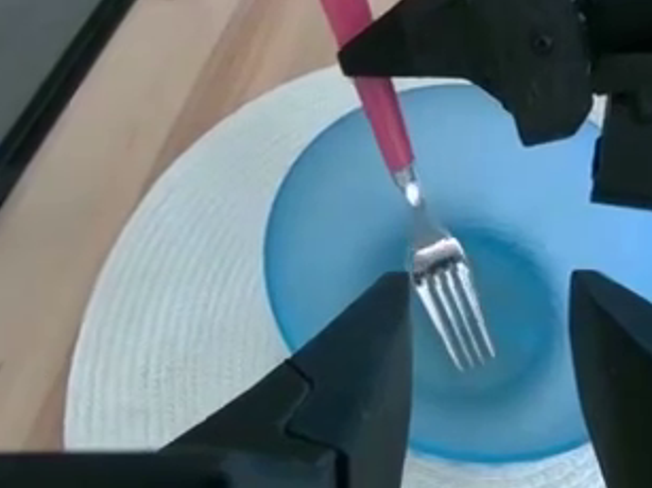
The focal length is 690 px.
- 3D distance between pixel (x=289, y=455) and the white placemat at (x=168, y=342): 287 mm
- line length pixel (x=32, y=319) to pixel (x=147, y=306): 51 mm
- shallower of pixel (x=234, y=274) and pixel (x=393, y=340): Pixel (x=393, y=340)
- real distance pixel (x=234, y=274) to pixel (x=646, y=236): 194 mm
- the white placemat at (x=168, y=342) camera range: 336 mm
